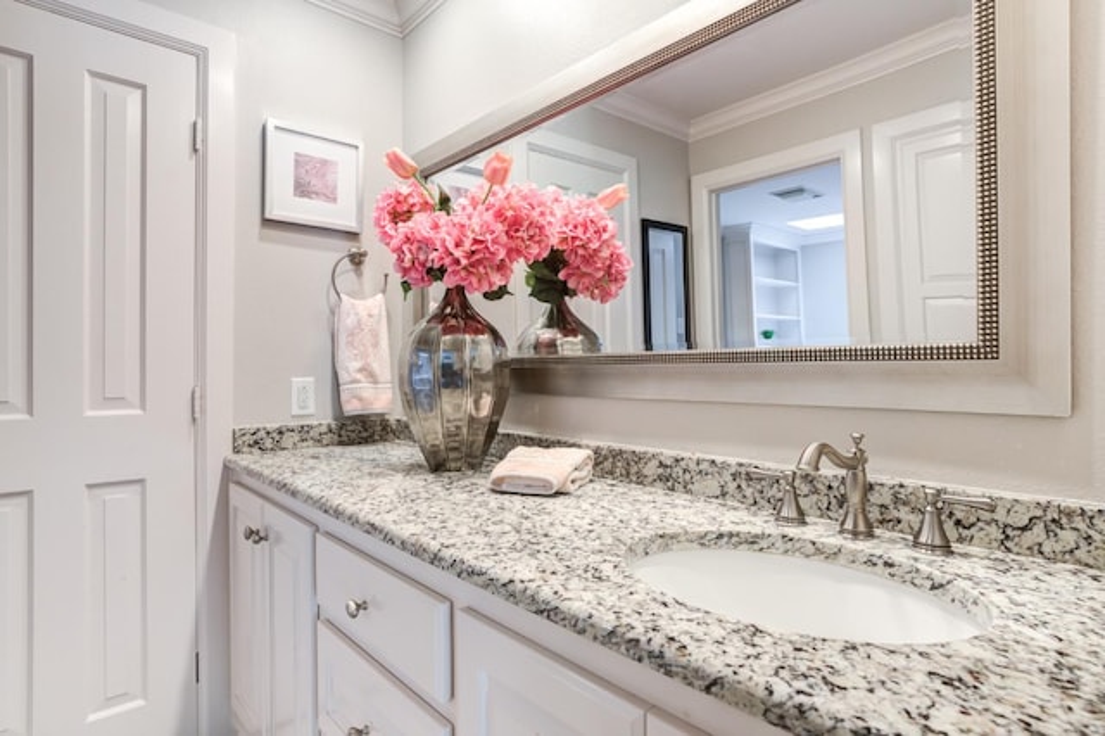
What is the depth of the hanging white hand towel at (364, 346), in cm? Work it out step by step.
Edges: (360, 298), (365, 415)
True span ≈ 34.9 cm
Span in the image = √((365 − 360)² + (415 − 298)²) = 117 px
Focal length ≈ 610 px
Distance = focal length × true span ÷ span in the image = 610 × 34.9 ÷ 117 = 182.0 cm
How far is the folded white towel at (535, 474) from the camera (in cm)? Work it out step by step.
Edges: (492, 470), (592, 472)
True span ≈ 18.7 cm
Span in the image = √((592 − 492)² + (472 − 470)²) = 100 px
Distance = focal length × true span ÷ span in the image = 610 × 18.7 ÷ 100 = 114.1 cm
